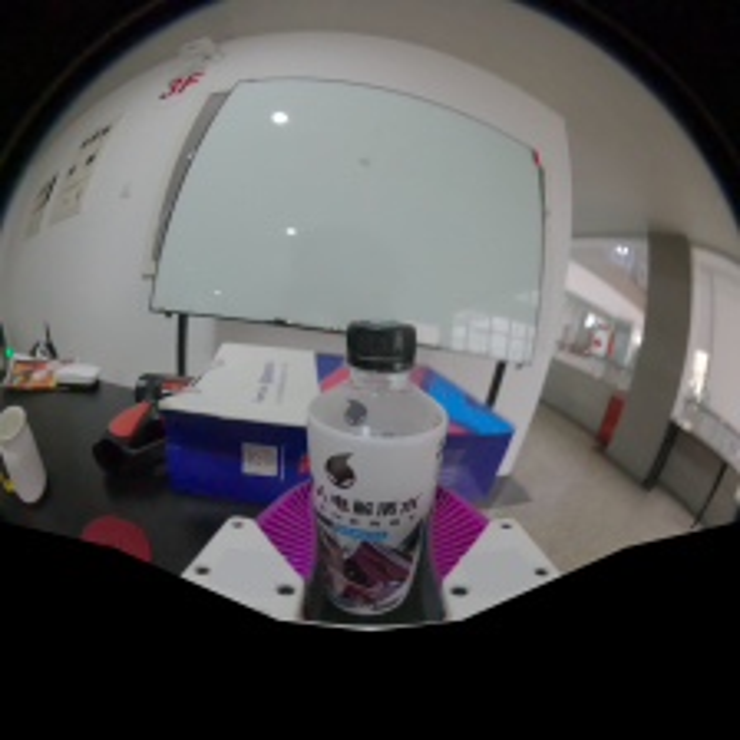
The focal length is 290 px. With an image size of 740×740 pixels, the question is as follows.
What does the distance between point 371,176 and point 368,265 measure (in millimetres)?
278

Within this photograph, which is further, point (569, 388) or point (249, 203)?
point (569, 388)

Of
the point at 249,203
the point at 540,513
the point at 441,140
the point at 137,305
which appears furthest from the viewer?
the point at 540,513

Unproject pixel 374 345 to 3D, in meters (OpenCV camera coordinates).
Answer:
(0.002, -0.009, 0.104)

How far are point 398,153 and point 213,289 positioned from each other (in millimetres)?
669

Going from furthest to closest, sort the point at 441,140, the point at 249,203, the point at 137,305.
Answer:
the point at 137,305
the point at 441,140
the point at 249,203

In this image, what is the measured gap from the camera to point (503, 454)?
0.338 meters

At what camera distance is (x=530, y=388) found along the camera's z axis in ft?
4.895

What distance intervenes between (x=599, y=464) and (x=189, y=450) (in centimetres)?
334.0

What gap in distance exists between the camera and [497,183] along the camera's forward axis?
76.8 cm

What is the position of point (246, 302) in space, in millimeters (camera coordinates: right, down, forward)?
(-326, -175, 696)

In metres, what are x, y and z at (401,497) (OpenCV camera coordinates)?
(0.012, 0.048, 0.101)

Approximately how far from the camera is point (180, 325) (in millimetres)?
786

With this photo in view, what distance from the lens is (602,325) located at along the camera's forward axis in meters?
3.371

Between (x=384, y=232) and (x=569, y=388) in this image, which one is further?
(x=569, y=388)

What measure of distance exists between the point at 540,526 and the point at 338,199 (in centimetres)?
185.9

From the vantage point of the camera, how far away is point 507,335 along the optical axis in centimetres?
87.1

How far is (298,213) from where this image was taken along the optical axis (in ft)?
2.224

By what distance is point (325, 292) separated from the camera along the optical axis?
731 millimetres

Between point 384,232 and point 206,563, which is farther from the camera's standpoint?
point 384,232

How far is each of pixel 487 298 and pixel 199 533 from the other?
899 mm

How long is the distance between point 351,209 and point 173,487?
747 mm

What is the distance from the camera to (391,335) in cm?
10.4
